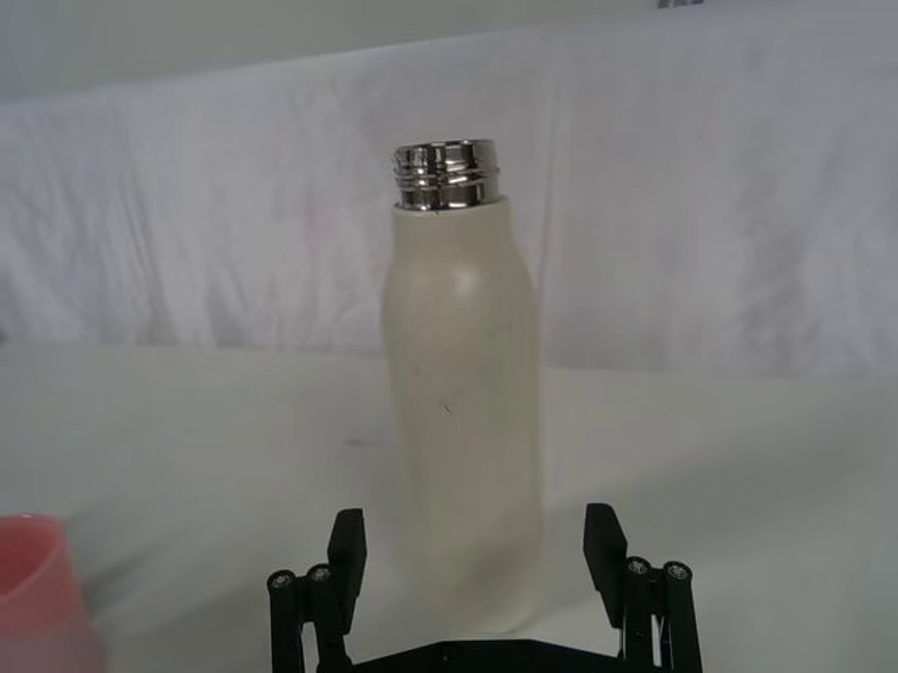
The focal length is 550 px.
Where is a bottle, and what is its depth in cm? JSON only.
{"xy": [459, 302], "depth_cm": 20.5}
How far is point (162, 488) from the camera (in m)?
0.409
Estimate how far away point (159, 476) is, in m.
0.425
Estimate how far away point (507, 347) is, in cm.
21.3
